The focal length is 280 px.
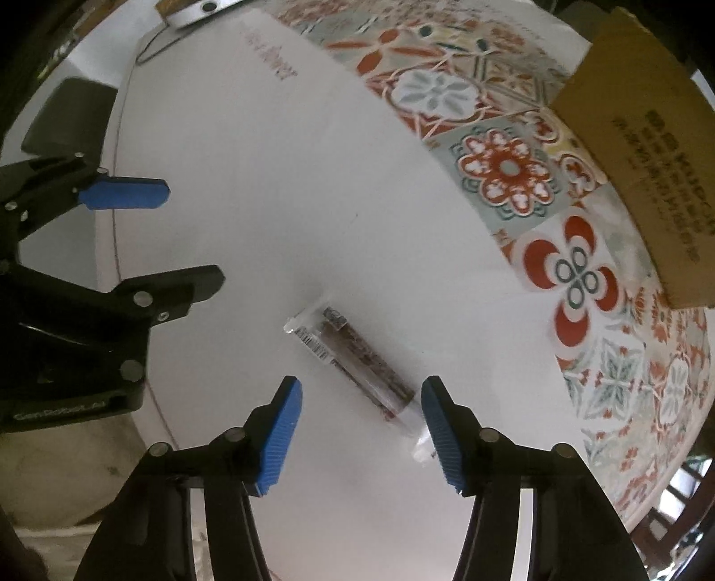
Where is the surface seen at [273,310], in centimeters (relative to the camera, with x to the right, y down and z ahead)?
(-5.2, 0.2, 15.7)

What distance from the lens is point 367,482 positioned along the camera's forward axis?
143mm

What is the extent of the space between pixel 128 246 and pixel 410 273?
9.24 inches

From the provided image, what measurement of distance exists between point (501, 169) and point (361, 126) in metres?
0.10

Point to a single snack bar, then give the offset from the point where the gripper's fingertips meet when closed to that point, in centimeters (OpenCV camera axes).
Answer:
(357, 364), offset (-0.3, -0.8, 0.8)

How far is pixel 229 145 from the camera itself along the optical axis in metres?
0.17

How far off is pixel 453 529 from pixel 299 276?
0.649 ft

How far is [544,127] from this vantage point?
16.1cm

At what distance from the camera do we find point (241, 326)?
157 millimetres

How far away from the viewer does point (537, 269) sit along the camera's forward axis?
15.0 cm

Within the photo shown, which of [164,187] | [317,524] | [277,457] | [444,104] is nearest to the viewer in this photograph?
[277,457]

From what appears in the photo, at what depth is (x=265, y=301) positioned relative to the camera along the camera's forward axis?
0.518ft

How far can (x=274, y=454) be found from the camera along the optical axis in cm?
7.6

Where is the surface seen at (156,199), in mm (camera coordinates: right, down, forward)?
(-120, -63, 118)

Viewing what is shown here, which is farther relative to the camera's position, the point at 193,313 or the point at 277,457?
the point at 193,313

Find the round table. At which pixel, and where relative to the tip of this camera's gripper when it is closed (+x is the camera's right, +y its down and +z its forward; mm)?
(277, 188), offset (-57, -116, 37)

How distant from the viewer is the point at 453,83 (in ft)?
0.56

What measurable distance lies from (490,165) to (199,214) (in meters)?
0.21
